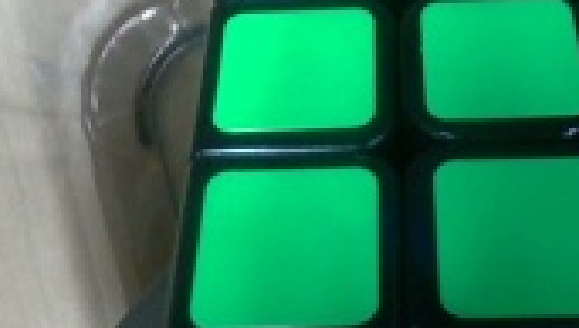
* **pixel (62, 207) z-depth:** 17.1 centimeters
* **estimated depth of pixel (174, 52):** 17.0 centimeters
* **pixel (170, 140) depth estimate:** 17.0 centimeters
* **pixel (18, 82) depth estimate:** 17.1 centimeters
